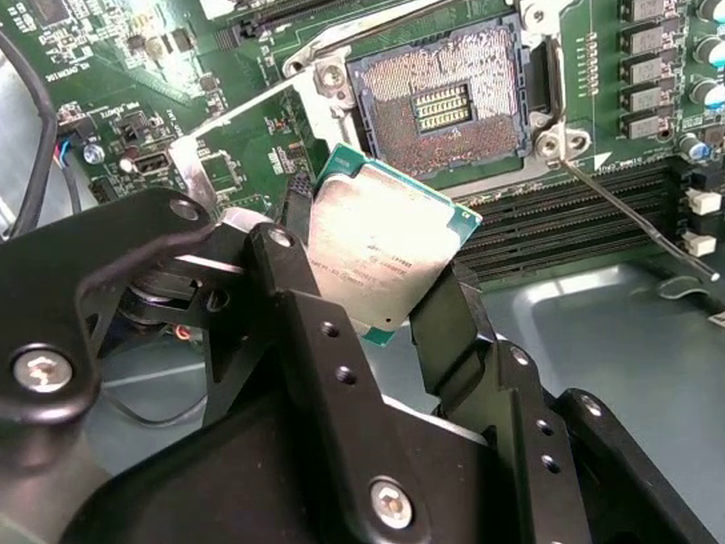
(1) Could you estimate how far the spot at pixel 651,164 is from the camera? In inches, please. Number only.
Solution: 8.3
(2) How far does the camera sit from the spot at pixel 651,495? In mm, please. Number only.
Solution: 97
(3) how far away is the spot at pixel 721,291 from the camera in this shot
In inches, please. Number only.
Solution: 8.5
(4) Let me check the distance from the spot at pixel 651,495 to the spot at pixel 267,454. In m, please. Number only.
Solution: 0.072
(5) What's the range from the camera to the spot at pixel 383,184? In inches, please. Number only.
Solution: 5.5
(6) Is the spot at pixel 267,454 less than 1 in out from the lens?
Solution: no
